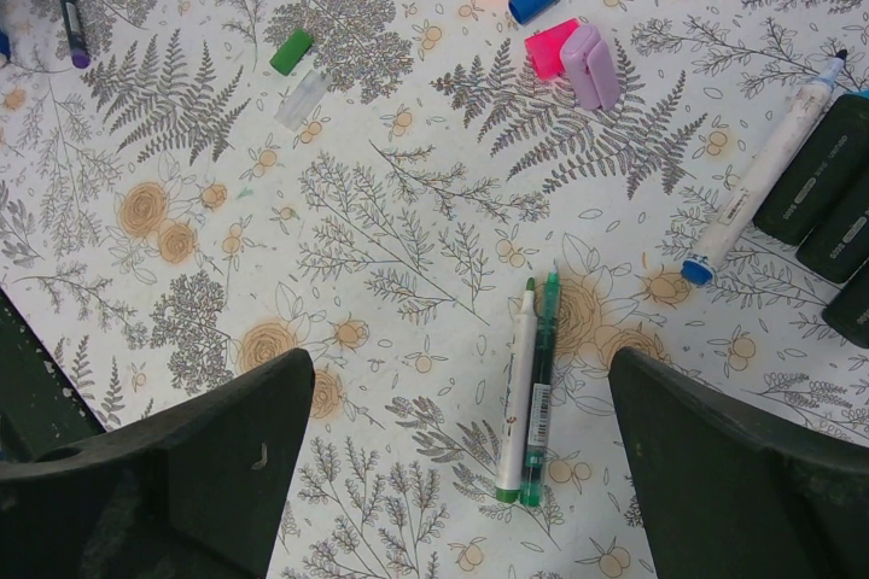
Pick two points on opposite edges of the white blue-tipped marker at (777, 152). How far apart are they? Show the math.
Actual size ≈ 13.6 cm
Edge pixels: (690, 282), (843, 56)
Size in pixels = sqrt((843 - 690)^2 + (282 - 56)^2) = 273 px
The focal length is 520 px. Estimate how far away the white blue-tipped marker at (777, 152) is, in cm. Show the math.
Distance = focal length * actual size / size in pixels = 520 * 13.6 / 273 = 25.9 cm
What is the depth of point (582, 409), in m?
0.260
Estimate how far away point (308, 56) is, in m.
0.347
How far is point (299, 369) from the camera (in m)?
0.139
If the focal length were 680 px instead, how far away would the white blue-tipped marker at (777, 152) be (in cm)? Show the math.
Distance = focal length * actual size / size in pixels = 680 * 13.6 / 273 = 33.9 cm
